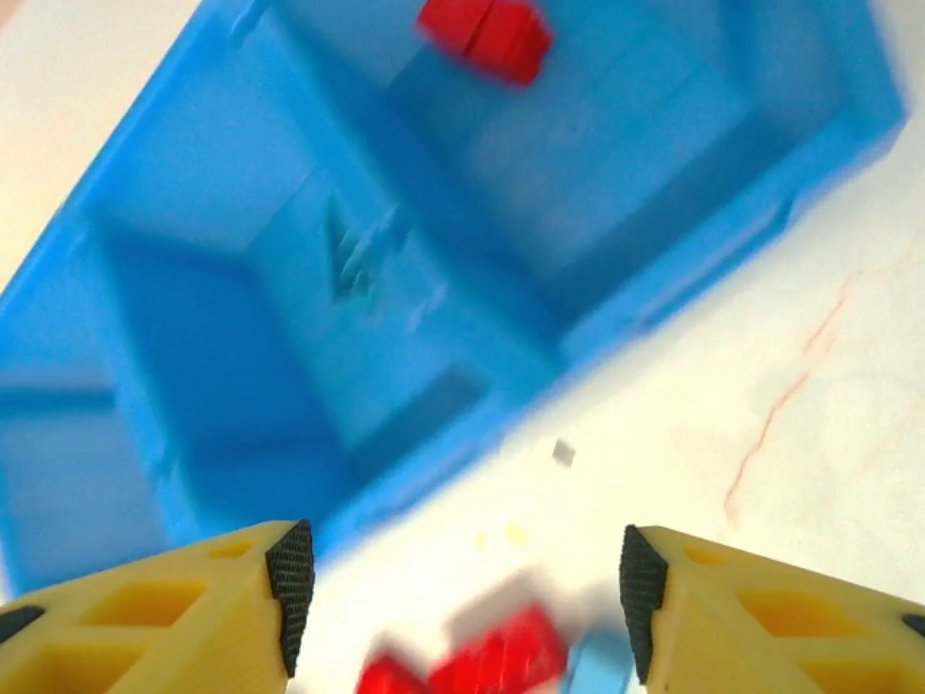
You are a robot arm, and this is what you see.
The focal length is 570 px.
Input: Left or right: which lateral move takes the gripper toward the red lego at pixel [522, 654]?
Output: Right
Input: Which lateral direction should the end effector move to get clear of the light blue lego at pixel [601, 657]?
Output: Left
